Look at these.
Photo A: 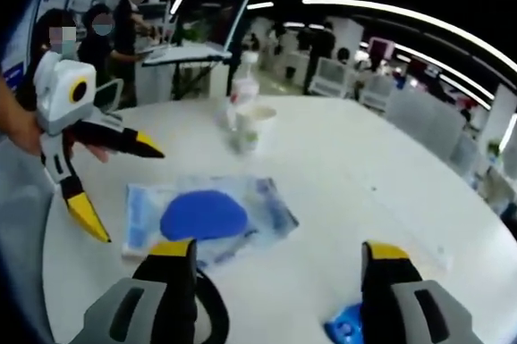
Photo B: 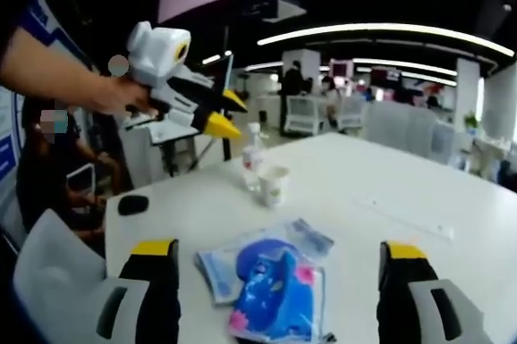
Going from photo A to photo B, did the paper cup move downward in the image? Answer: yes
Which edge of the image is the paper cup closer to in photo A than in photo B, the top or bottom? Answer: top
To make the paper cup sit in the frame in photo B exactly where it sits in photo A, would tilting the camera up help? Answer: no
